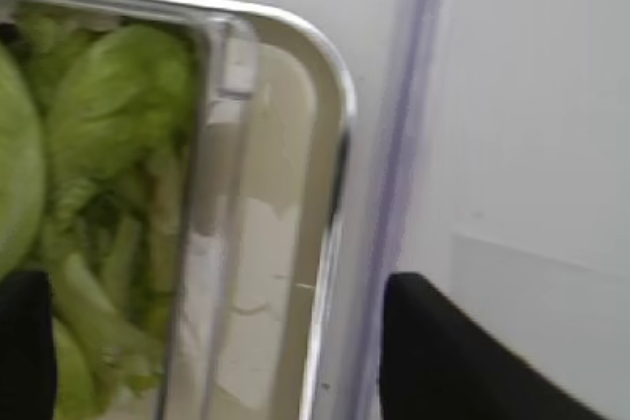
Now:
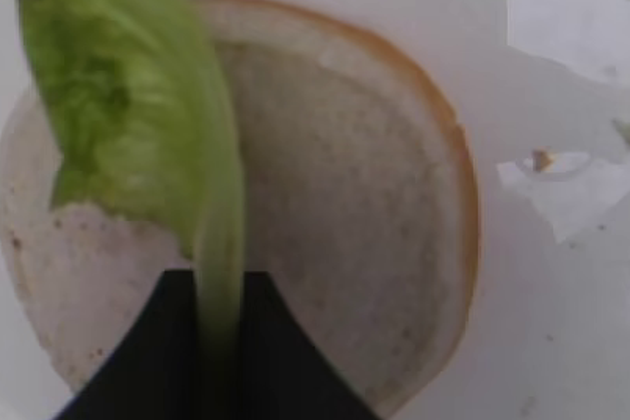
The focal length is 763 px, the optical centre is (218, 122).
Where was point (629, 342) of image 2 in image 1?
out of view
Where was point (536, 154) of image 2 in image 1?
out of view
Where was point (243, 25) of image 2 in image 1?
out of view
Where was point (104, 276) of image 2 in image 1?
out of view
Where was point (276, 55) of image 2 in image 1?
out of view
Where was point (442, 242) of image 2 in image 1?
out of view
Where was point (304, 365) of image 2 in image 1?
on the gripper
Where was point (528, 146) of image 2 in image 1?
out of view
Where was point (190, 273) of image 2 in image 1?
on the gripper
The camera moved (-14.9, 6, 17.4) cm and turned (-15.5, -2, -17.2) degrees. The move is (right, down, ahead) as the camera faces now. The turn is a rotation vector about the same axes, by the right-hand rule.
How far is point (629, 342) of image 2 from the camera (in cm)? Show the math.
Same point in image 1: out of view, so can't triangulate
Depth by eye ≈ 14.7 cm
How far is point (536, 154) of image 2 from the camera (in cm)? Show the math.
Same point in image 1: out of view, so can't triangulate
Depth by eye ≈ 13.9 cm
